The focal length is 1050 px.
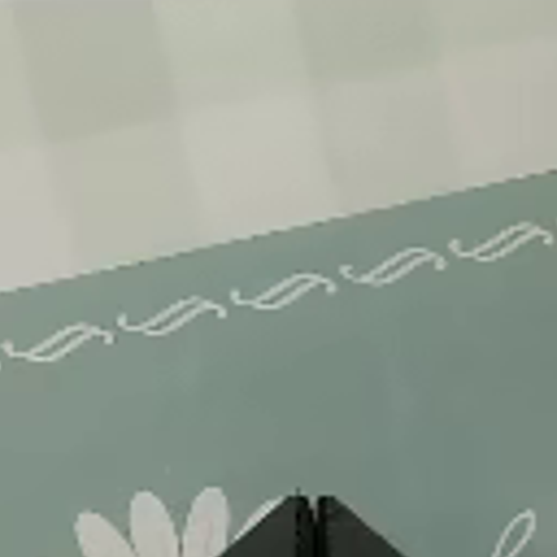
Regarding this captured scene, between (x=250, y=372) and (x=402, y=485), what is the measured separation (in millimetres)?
63

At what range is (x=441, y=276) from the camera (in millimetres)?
326

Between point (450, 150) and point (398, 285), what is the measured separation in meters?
0.044

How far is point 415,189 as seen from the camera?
0.321 m

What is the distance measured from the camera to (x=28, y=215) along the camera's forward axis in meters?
0.313

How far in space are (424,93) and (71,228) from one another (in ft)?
0.368

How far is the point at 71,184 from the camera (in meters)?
0.313

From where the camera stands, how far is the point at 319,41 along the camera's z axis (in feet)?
1.021

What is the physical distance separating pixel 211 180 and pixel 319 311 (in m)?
0.052

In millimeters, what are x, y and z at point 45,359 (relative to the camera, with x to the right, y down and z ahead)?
(-71, 25, 320)

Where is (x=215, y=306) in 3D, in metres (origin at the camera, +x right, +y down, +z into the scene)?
(-0.019, 0.009, 0.322)

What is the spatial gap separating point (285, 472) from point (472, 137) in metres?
0.120

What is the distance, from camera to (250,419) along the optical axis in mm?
328

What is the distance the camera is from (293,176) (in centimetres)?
31.7

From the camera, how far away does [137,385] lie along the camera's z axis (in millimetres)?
324

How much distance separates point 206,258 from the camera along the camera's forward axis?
1.048ft

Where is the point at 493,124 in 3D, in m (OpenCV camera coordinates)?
(0.065, -0.047, 0.320)

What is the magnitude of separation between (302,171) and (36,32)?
0.084 metres
